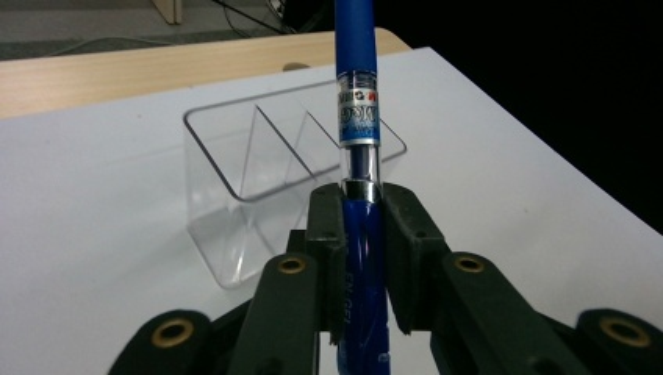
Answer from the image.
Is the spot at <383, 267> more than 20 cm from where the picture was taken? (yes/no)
no
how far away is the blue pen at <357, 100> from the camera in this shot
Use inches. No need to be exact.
It's about 4 in away.
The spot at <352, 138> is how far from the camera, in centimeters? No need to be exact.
It's about 10 cm away.
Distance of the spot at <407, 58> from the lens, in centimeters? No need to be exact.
About 50 cm.
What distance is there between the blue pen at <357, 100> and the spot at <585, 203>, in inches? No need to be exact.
Somewhere around 17 in.
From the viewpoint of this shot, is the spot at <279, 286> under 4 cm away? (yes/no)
no
